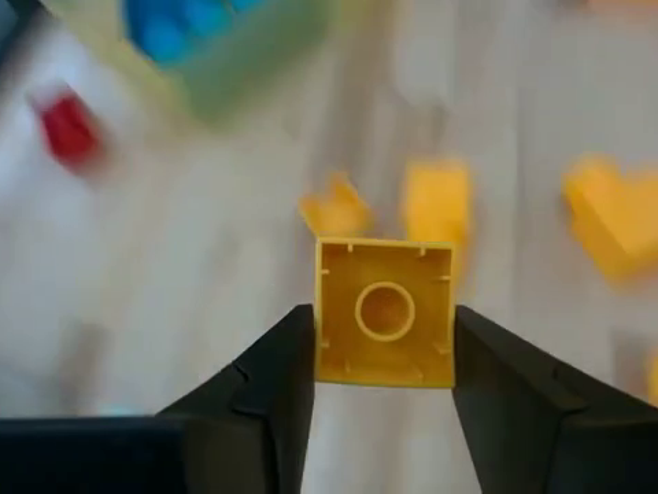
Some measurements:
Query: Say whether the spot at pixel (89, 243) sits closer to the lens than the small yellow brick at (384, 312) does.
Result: No
